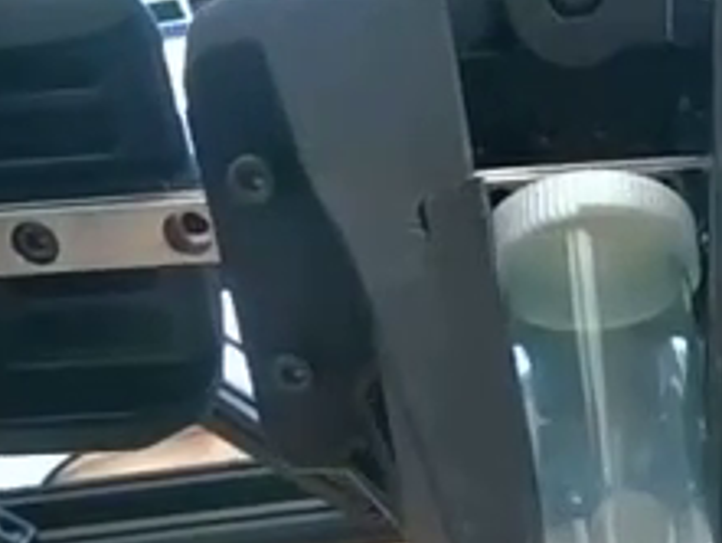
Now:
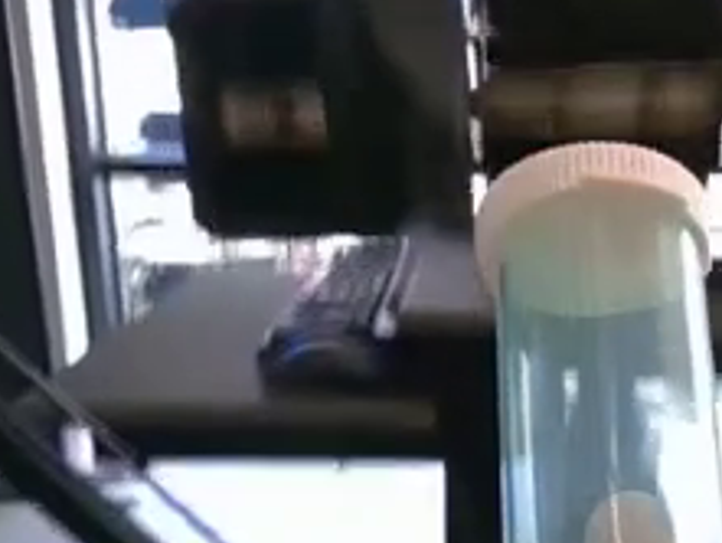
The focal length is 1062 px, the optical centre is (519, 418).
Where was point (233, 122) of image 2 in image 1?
moved
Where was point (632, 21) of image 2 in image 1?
moved
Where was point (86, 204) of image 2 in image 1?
hidden
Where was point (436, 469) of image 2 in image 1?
hidden
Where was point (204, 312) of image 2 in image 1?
hidden
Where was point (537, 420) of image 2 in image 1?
moved
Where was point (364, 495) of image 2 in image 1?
hidden
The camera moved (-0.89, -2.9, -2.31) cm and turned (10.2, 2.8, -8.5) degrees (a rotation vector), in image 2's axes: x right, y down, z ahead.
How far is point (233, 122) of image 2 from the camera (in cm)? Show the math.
In image 1: it moved, so can't triangulate
Depth by eye ≈ 21.7 cm
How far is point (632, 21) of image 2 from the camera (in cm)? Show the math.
In image 1: it moved, so can't triangulate
Depth by eye ≈ 23.0 cm
